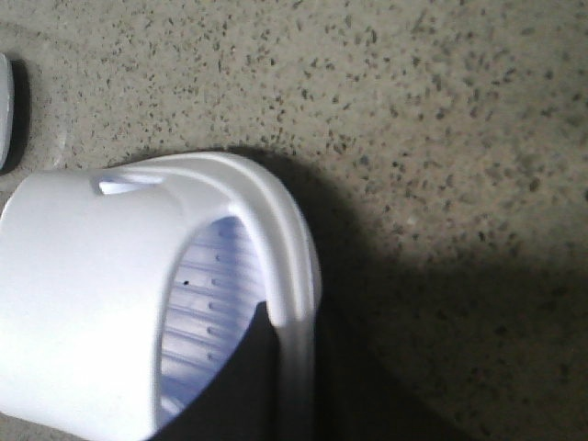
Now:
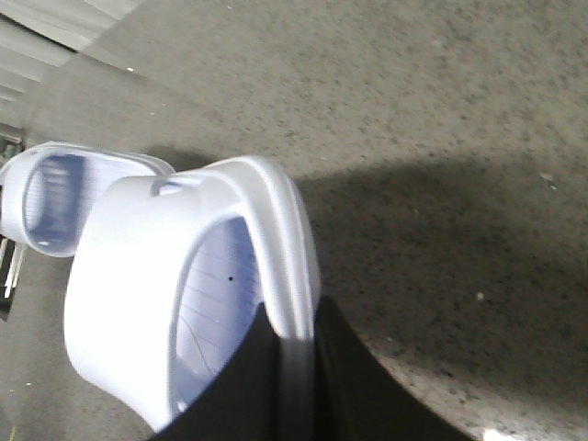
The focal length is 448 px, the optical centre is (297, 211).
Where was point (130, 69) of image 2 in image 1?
out of view
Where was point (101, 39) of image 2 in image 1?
out of view
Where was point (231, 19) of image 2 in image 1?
out of view
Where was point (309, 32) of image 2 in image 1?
out of view
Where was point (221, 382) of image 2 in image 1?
on the gripper
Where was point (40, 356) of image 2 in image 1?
out of view
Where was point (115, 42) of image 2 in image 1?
out of view
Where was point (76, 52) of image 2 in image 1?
out of view
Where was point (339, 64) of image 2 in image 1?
out of view
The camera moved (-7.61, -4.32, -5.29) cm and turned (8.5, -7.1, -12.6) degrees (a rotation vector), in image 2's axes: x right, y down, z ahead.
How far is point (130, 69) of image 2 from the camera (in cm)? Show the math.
Match in image 1: out of view, so can't triangulate
Estimated depth ≈ 65.4 cm
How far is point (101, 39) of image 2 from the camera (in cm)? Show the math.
Match in image 1: out of view, so can't triangulate
Estimated depth ≈ 78.6 cm
